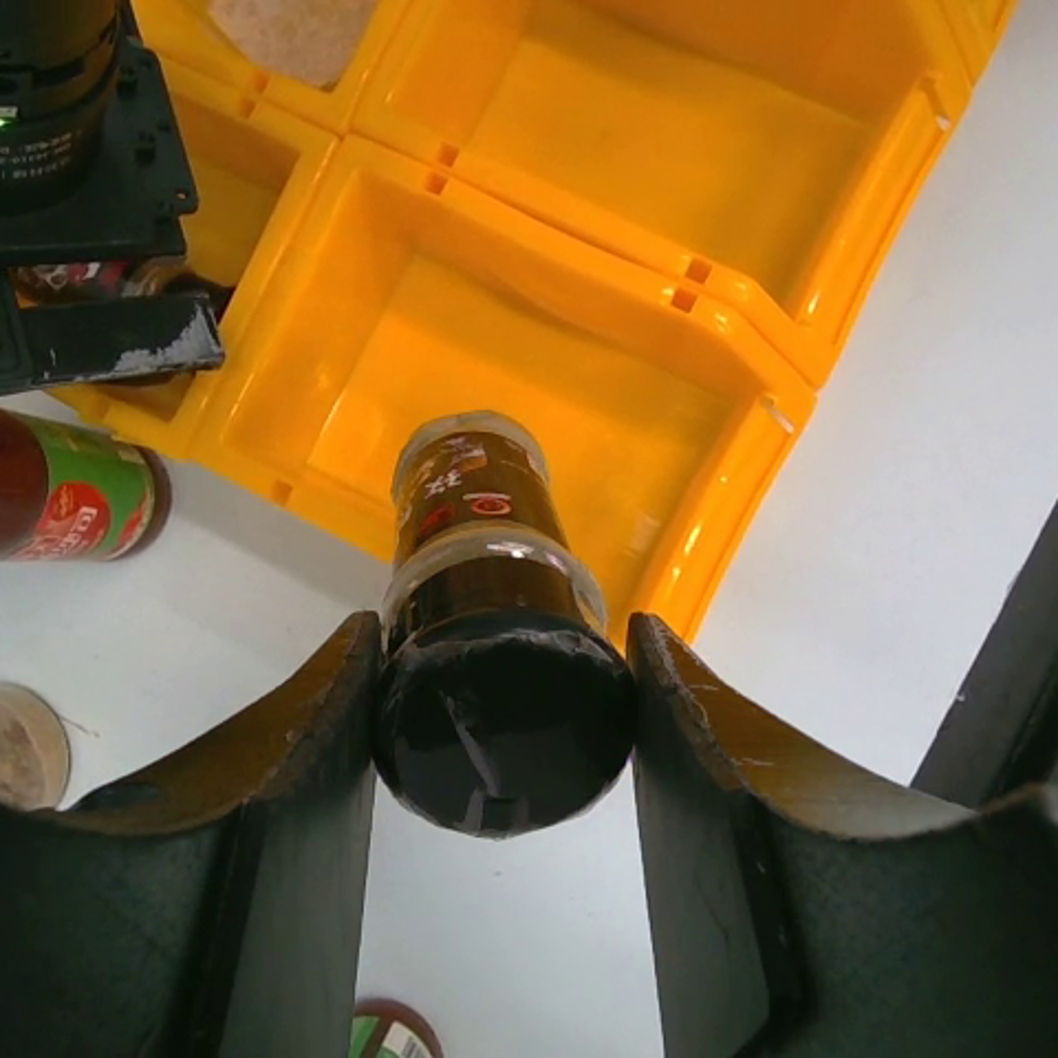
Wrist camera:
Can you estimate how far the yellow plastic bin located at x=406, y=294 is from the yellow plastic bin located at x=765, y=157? 153 millimetres
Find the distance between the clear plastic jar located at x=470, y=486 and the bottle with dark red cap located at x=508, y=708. 64 millimetres
